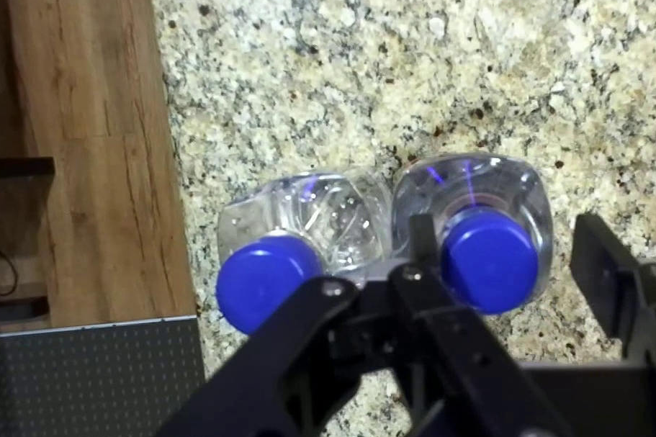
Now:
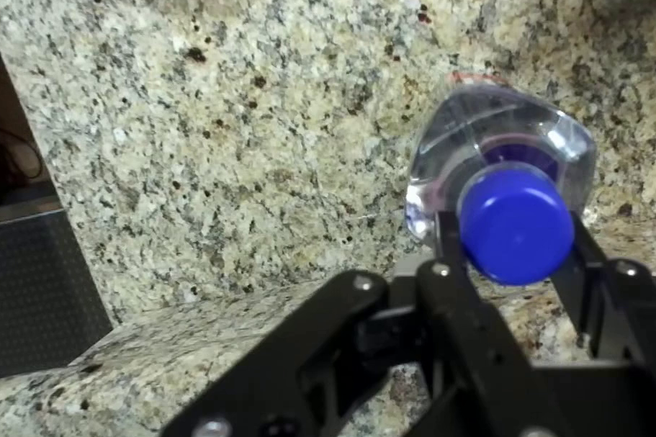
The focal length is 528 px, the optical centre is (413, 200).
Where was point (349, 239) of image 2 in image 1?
out of view
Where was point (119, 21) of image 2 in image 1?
hidden
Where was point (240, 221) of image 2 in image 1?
out of view
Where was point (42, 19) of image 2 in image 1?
hidden
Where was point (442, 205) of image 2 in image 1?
moved
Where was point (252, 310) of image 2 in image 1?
out of view
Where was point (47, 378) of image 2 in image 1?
out of view
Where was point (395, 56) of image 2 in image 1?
hidden
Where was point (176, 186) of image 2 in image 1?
out of view
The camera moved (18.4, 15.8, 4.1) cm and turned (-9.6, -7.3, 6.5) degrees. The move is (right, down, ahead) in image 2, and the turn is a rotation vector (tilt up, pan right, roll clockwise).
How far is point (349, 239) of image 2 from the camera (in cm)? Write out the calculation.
In image 1: out of view, so can't triangulate
Estimated depth ≈ 34.2 cm
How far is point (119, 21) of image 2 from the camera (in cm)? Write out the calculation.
In image 1: hidden, so can't triangulate
Estimated depth ≈ 32.2 cm
